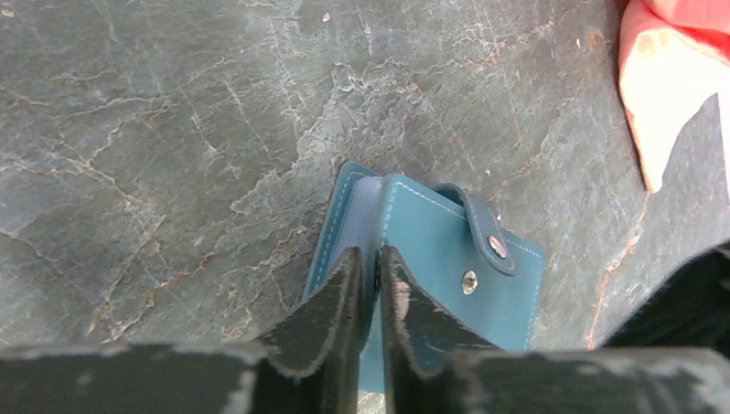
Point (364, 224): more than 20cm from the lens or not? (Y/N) N
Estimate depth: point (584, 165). 29.4cm
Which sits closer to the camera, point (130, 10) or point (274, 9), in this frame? point (130, 10)
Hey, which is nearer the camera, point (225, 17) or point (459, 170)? point (225, 17)
